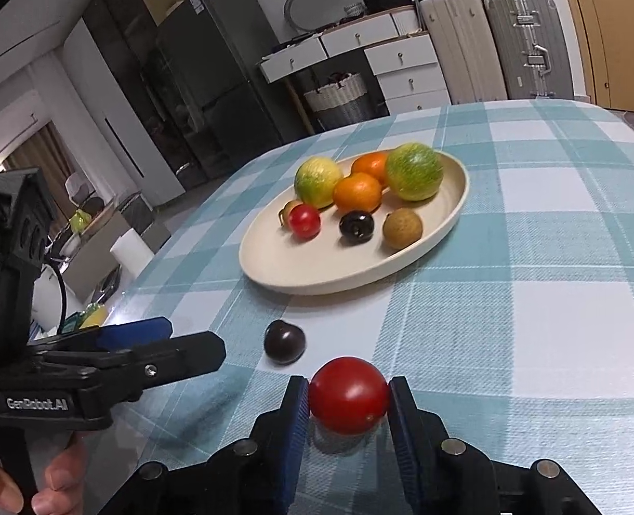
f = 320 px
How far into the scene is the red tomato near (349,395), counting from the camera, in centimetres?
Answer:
10.6 cm
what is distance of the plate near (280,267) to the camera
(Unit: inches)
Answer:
10.9 in
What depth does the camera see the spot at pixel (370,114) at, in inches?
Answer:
72.1 in
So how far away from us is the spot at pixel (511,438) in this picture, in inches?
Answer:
4.0 in
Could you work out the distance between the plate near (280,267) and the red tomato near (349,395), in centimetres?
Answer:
18.0 cm
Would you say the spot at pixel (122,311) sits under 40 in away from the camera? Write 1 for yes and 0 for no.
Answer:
1
